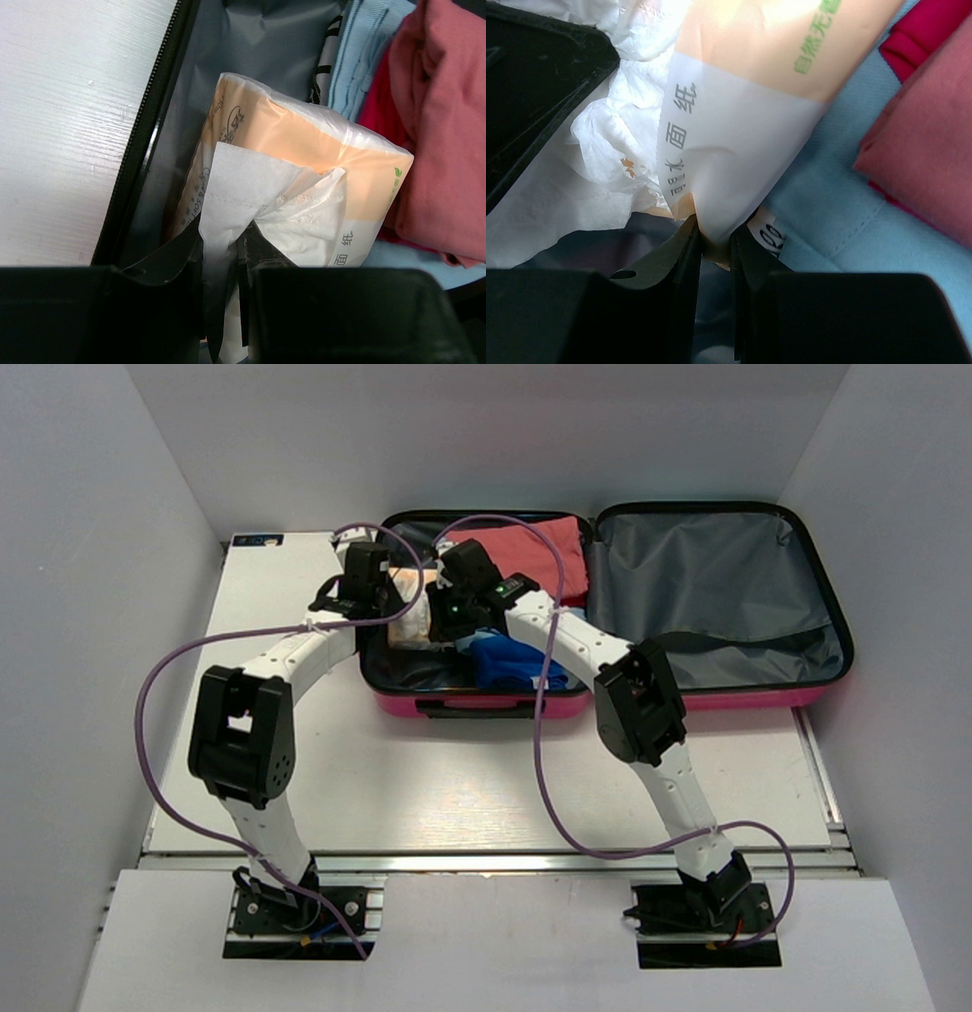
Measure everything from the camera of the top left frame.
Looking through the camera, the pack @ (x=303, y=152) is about 12.6 centimeters away.
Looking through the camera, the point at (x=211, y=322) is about 10.5 centimeters away.
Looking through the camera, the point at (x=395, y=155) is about 14.3 centimeters away.
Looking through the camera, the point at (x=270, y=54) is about 25.8 centimeters away.
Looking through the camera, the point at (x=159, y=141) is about 13.7 centimeters away.
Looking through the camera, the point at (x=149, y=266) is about 8.0 centimeters away.
